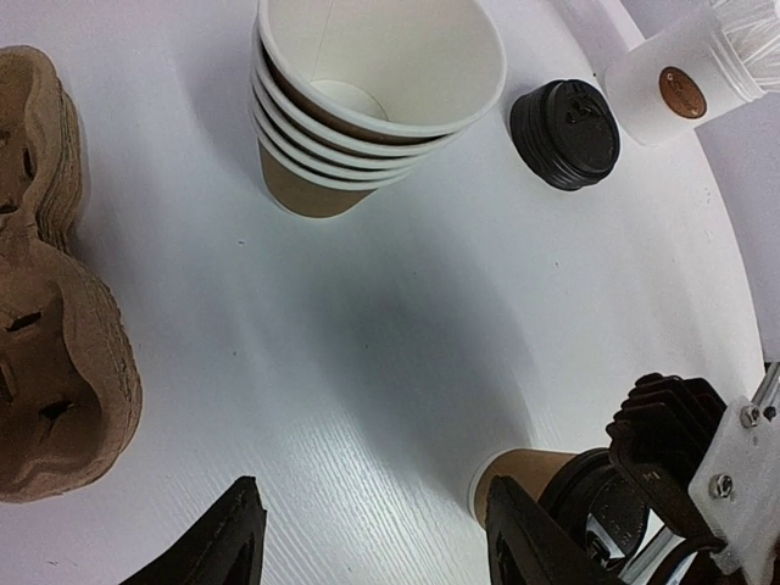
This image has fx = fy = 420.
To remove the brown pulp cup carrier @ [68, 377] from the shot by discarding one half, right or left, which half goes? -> Left
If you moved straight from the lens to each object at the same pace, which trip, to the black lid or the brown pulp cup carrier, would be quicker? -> The brown pulp cup carrier
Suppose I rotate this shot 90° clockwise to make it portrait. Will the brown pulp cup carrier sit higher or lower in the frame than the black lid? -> Higher
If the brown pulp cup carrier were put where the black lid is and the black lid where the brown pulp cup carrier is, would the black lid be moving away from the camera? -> No
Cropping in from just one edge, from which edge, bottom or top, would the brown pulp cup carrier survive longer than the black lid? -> Top
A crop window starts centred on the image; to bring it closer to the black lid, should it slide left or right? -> Right
